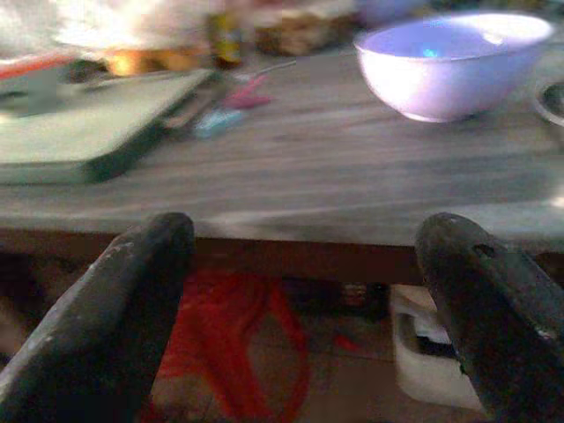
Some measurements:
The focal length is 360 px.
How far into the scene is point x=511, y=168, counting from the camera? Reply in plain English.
By my estimate, point x=511, y=168 is 22 centimetres from the camera.
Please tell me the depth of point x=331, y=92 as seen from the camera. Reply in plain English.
Along the camera's viewing axis, point x=331, y=92 is 38 centimetres out.
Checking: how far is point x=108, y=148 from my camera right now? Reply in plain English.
The estimated depth of point x=108, y=148 from the camera is 31 centimetres.
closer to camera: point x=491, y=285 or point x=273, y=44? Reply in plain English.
Between point x=491, y=285 and point x=273, y=44, the one more in the foreground is point x=491, y=285.
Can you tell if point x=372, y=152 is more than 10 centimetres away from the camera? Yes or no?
Yes
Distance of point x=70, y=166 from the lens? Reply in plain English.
The camera is separated from point x=70, y=166 by 29 centimetres.
